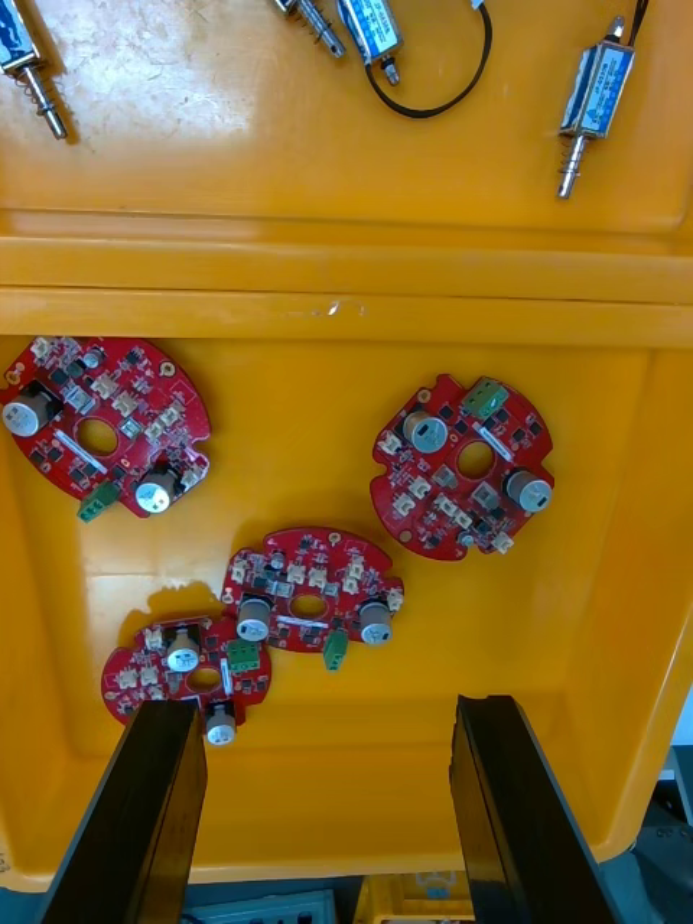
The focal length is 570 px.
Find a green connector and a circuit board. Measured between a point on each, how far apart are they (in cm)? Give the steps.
Green connector: pixel (101, 495), depth ≈ 26.0 cm
Circuit board: pixel (426, 495), depth ≈ 26.9 cm
Difference in the image plane ≈ 15.0 cm
Depth difference = 26.9 - 26.0 = 0.9 cm
Distance = √(difference in the image plane² + depth difference²) = √(15.0² + 0.9²) = 15.0 cm
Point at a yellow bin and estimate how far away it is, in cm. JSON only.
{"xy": [303, 257], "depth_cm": 17.6}
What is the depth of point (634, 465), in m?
0.278
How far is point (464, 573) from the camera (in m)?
0.306
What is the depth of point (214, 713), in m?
0.320
